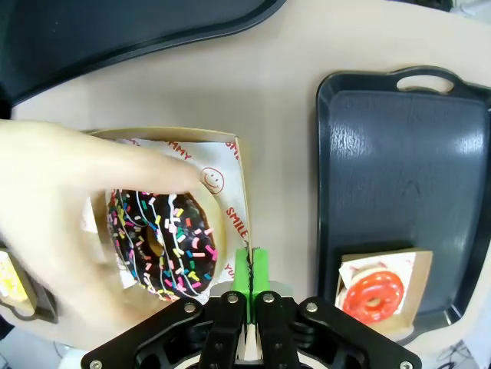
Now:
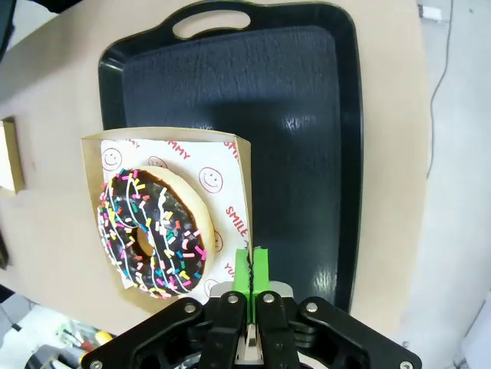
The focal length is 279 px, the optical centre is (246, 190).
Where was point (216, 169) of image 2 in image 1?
moved
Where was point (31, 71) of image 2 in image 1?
[149, 73]
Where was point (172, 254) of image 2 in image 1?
moved
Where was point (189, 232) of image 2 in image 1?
moved
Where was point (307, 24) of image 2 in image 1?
[478, 99]
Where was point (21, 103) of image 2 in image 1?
[124, 115]
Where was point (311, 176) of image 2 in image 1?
[466, 211]
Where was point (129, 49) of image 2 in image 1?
[346, 84]
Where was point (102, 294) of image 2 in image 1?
hidden
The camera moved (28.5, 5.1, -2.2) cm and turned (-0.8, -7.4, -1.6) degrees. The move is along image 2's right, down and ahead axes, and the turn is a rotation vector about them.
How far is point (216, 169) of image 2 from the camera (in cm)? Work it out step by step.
Same point in image 1: it moved, so can't triangulate
Depth: about 14.7 cm
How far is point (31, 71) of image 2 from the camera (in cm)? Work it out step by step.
Same point in image 1: (149, 73)
Lens distortion: too large to triangulate
Depth: about 33.5 cm
